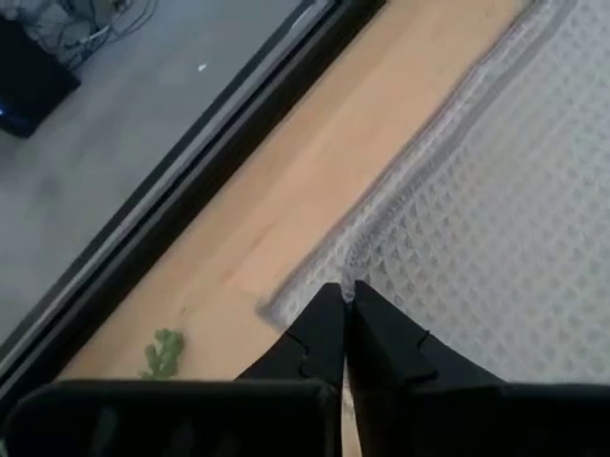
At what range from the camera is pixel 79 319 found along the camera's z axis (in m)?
0.243

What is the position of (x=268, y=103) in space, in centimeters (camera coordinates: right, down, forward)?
(-2.1, -7.3, 24.2)

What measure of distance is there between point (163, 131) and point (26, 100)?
0.922 meters

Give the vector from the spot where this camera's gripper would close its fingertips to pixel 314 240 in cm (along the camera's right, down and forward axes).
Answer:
(-0.6, -1.4, 9.8)

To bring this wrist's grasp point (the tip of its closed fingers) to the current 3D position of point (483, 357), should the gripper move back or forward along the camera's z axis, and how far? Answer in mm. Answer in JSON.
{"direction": "forward", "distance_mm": 44}

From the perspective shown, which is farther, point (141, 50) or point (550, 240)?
point (141, 50)

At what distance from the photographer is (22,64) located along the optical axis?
1.987m

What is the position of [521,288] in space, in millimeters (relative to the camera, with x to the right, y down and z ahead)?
(84, 23, 158)

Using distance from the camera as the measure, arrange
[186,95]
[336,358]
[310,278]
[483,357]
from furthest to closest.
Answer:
[186,95] → [310,278] → [483,357] → [336,358]

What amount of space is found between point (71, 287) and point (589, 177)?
10.87 inches

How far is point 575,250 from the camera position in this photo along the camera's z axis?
0.512 ft

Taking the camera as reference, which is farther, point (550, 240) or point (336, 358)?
point (550, 240)

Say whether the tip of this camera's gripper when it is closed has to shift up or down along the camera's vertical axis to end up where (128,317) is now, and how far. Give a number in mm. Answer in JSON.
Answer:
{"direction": "down", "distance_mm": 32}

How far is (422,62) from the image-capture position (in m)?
0.228

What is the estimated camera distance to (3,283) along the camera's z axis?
1.692 meters

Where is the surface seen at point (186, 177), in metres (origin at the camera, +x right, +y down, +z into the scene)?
(-0.069, -0.030, 0.238)

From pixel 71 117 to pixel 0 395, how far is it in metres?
2.176

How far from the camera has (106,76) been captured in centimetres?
210.8

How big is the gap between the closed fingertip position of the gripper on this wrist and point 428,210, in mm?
94

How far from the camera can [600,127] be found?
172mm

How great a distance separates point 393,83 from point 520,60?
63mm

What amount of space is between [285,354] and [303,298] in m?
0.129

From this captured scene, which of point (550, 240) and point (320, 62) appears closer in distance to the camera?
point (550, 240)

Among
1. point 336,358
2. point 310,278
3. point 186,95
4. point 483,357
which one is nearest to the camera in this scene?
point 336,358

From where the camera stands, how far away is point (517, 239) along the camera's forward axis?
16.6cm

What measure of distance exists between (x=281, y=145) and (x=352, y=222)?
0.073 meters

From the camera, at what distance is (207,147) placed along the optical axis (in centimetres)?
24.2
